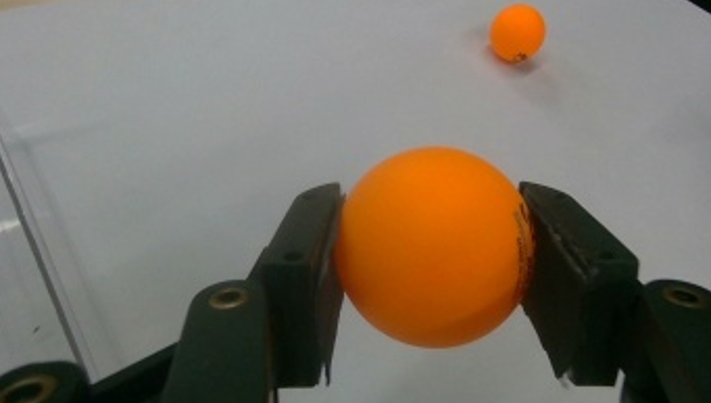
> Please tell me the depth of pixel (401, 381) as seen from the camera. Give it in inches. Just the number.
7.7
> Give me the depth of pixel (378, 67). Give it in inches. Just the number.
12.3
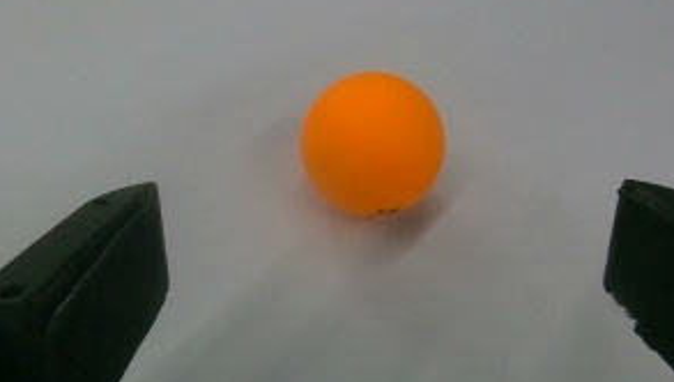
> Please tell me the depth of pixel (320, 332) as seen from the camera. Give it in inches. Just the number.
5.1
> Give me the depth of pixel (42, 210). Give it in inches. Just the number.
5.6
